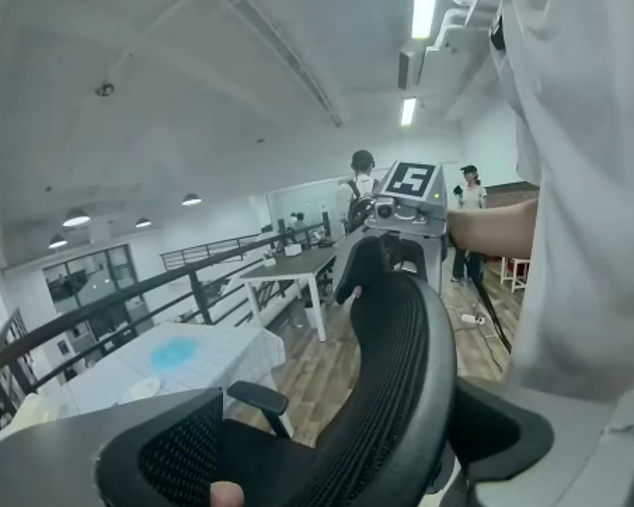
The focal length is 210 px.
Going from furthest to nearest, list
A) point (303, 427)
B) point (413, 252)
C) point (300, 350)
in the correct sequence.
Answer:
point (300, 350), point (303, 427), point (413, 252)

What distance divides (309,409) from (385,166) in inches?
207.02

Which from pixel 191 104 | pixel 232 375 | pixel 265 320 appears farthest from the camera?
pixel 191 104

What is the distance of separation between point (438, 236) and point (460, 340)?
1873 mm

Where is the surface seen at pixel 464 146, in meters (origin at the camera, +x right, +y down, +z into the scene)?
(3.403, -2.598, 4.136)

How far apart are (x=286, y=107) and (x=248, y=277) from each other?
3.665 m

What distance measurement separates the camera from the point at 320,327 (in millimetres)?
1969

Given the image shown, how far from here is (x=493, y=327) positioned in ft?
5.120

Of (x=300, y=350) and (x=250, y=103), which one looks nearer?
(x=300, y=350)

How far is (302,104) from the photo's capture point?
386.6 centimetres

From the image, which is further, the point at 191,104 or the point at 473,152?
the point at 473,152

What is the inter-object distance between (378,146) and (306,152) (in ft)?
5.973

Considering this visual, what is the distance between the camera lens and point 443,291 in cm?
252.3

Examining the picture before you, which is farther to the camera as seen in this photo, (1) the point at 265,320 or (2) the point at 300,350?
(1) the point at 265,320

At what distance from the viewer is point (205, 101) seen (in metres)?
3.076

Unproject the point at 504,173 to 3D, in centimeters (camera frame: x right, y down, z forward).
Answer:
(322.6, -149.6, 287.8)

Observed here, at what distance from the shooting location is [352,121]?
488.1cm

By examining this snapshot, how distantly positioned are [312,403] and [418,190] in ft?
4.898

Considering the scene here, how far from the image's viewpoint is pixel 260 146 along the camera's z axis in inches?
219.13

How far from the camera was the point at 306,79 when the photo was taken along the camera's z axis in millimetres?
2872

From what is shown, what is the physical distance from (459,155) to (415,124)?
1.277 metres

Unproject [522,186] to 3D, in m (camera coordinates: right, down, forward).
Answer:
(3.056, -1.111, 2.369)

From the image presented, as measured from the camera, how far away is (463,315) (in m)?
1.839
